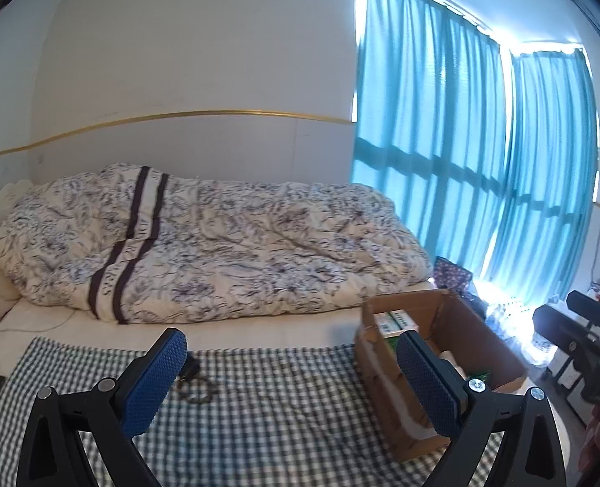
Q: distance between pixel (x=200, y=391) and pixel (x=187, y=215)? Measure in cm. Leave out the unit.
70.1
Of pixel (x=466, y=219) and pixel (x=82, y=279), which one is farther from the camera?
pixel (x=466, y=219)
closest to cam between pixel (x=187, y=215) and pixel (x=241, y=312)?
pixel (x=241, y=312)
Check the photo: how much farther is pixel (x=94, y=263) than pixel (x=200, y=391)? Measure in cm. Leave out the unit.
20.1
